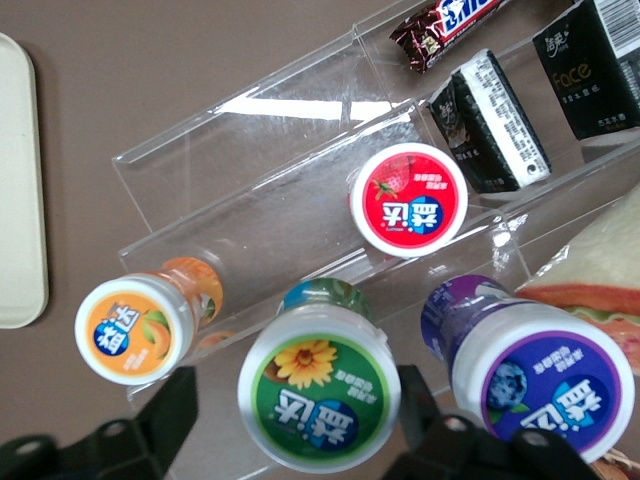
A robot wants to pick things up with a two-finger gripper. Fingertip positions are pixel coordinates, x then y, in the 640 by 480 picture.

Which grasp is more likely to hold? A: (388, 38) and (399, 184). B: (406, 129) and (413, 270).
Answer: B

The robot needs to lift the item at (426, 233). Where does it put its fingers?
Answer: [[399, 269], [401, 131]]

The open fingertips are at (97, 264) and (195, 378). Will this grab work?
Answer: Yes

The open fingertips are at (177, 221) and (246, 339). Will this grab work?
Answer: No

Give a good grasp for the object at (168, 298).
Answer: [[118, 259], [193, 370]]

